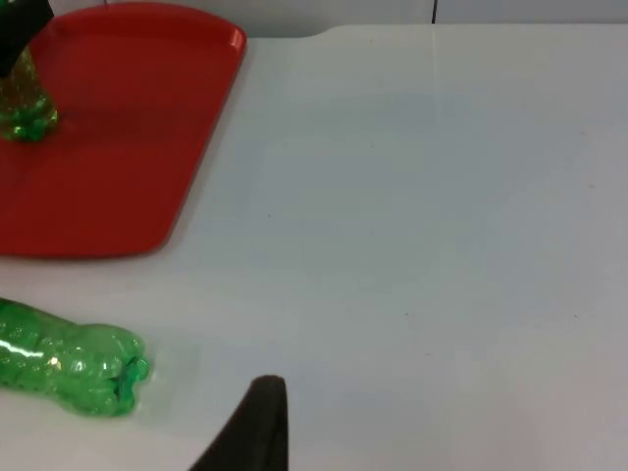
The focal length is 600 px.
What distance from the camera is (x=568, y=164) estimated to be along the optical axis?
55.6cm

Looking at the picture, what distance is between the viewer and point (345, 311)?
1.514ft

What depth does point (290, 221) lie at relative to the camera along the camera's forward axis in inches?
20.68

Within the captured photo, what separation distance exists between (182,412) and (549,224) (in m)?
0.33

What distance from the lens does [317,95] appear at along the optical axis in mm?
641

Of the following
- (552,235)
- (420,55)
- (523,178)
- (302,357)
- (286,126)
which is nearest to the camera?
(302,357)

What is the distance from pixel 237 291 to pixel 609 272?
0.29 meters

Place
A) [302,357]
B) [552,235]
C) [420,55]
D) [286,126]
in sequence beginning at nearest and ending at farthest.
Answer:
[302,357], [552,235], [286,126], [420,55]

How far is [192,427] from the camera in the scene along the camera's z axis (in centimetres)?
40.7

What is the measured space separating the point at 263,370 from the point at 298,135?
0.26m

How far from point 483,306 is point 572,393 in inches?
3.41

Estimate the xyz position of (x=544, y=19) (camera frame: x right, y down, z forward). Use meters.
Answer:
(0.271, -0.274, 0.708)

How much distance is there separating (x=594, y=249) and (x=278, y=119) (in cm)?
32.3

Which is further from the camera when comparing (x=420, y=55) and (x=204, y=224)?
(x=420, y=55)

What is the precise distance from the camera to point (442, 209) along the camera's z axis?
526 mm

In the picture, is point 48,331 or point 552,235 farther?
point 552,235

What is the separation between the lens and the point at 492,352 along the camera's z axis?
434 mm

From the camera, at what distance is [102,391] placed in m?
0.39

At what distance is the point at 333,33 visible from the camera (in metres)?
0.71

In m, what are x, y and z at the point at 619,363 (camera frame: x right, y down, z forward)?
(0.216, 0.078, 0.425)

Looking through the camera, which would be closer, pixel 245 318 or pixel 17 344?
pixel 17 344

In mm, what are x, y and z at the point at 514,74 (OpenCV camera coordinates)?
(217, -192, 649)

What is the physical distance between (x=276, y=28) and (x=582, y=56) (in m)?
0.35
